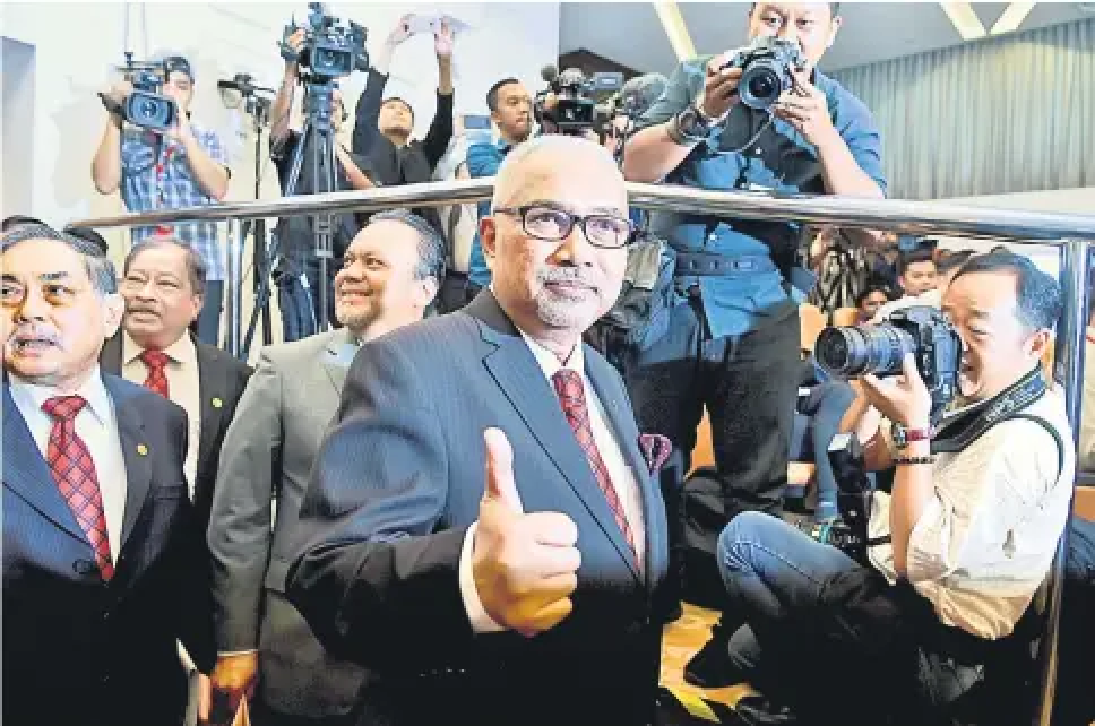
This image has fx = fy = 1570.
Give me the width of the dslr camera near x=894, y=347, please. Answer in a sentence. The width of the dslr camera near x=894, y=347 is 0.17m.
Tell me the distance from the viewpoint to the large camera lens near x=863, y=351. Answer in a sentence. The large camera lens near x=863, y=351 appears at a camera distance of 2.32m.
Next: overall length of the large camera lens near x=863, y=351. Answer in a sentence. In real life, the large camera lens near x=863, y=351 is about 0.15m long.
